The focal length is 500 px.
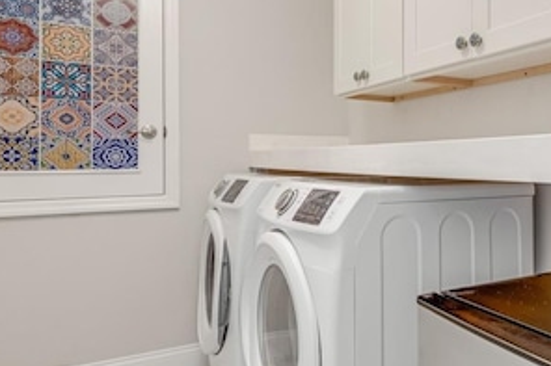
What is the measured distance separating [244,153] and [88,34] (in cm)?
85

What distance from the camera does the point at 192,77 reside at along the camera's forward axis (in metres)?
2.61

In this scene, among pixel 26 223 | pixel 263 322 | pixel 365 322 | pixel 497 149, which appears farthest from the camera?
pixel 26 223

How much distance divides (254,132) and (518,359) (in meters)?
2.19

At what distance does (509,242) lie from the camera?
132cm

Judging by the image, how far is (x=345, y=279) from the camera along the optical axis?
44.0 inches

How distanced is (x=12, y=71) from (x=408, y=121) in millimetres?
1682

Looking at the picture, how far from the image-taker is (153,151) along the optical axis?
254cm

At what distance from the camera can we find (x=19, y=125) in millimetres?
2355

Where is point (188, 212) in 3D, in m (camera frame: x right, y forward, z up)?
(-0.38, 2.60, -0.15)

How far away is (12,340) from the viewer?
92.8 inches

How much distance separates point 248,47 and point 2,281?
4.93 feet

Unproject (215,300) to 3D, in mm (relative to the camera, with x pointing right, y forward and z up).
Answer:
(-202, 2001, -445)

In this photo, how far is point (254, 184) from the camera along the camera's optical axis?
1.83m

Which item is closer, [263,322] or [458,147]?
[458,147]

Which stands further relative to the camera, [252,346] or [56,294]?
[56,294]

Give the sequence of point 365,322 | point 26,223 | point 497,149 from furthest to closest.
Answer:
point 26,223, point 365,322, point 497,149

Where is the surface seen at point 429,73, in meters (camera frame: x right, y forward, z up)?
(0.57, 1.75, 0.40)

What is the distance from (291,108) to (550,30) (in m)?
1.70

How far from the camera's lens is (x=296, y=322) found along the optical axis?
130cm

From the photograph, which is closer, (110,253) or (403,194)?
(403,194)

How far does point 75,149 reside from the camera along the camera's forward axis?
7.96ft

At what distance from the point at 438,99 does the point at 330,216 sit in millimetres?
1226
